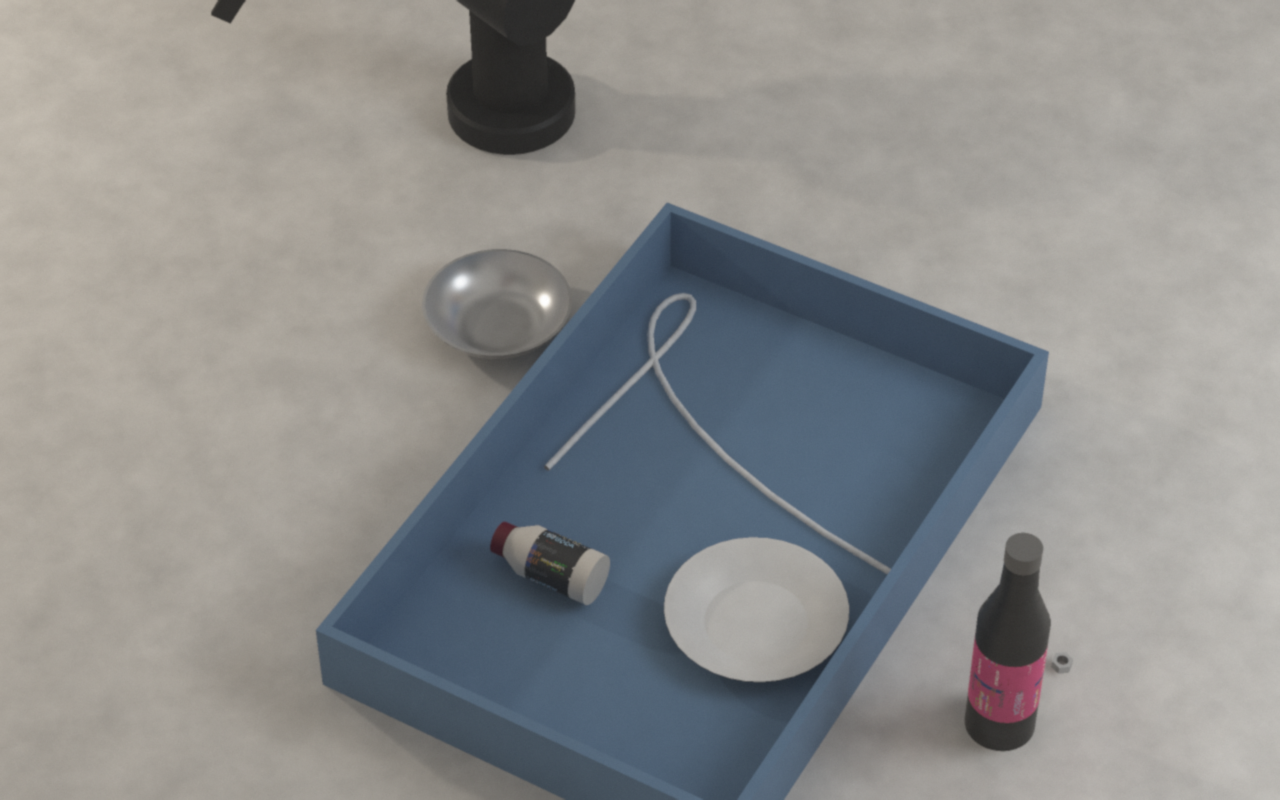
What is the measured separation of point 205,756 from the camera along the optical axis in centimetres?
254.8

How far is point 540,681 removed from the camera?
259.8 centimetres

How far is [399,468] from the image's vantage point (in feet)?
9.081

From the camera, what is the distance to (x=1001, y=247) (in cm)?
296.2

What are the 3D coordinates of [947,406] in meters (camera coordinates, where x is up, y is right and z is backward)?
(-0.006, 0.285, -2.814)

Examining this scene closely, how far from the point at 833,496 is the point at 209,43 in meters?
0.889

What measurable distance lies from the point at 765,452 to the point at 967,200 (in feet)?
1.305

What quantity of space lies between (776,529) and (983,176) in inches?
20.28

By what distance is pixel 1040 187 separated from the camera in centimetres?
302.0

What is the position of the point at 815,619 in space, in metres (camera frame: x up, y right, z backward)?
(-0.191, 0.152, -2.634)

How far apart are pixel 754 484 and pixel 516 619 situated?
261 millimetres

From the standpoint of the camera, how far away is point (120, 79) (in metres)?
3.134

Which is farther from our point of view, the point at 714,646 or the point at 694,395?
the point at 694,395

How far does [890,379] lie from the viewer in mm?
2838

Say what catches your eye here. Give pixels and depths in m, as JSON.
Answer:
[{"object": "bowl", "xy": [497, 303], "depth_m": 2.906}]

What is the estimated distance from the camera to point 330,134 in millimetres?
3076

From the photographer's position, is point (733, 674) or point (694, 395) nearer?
point (733, 674)

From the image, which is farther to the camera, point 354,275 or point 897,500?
point 354,275
